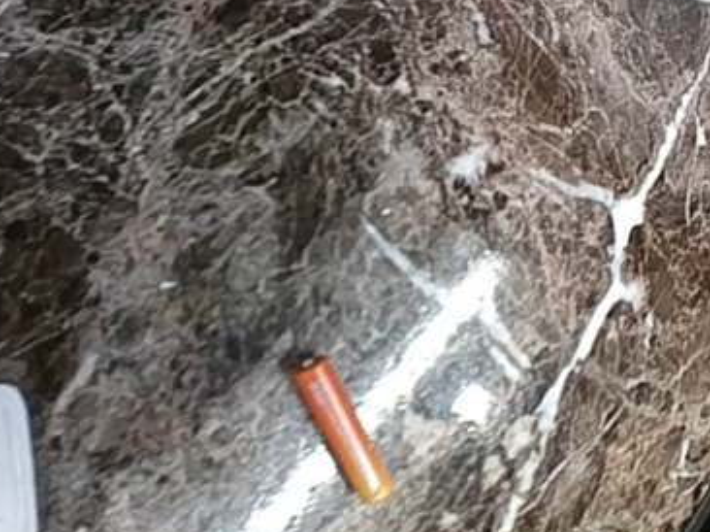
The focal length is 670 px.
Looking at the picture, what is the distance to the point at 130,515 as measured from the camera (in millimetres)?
157

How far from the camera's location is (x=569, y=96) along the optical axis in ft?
0.700

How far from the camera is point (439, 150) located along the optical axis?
19.3 centimetres

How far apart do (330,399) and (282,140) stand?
0.069m

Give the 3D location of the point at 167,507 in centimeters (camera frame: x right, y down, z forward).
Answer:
(-4.7, 6.3, 16.1)

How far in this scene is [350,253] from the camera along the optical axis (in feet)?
0.596

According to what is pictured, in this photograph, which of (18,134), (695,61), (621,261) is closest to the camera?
(18,134)

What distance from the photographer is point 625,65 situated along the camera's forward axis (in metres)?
0.225

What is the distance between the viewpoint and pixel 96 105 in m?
0.157

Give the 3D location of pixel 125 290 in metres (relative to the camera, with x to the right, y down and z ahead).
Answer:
(-0.057, 0.006, 0.159)

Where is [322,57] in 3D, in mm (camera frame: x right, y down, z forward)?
(-9, -58, 181)

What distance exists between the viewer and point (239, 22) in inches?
6.77

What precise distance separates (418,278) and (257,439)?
0.207ft

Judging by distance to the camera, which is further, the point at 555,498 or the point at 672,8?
the point at 672,8

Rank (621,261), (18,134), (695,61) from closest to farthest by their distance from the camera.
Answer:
(18,134)
(621,261)
(695,61)

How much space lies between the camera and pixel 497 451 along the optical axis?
19.8 cm

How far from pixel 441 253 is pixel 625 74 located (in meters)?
0.104

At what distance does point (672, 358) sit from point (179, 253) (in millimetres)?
178

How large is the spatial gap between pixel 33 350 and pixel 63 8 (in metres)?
0.089

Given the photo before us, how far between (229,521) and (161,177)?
92 mm

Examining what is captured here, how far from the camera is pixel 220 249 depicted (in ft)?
0.553

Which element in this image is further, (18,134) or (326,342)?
(326,342)

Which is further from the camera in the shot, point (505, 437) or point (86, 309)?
point (505, 437)
